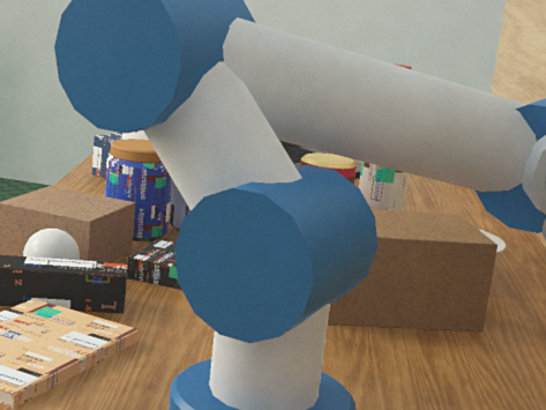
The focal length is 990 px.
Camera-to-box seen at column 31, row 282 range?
It's about 93.6 cm away.
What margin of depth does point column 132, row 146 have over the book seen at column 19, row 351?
37.5 cm.
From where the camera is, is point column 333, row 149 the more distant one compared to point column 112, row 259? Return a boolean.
false
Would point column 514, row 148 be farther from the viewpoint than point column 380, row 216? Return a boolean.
false
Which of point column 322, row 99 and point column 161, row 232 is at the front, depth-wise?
Point column 322, row 99 is the nearer one.
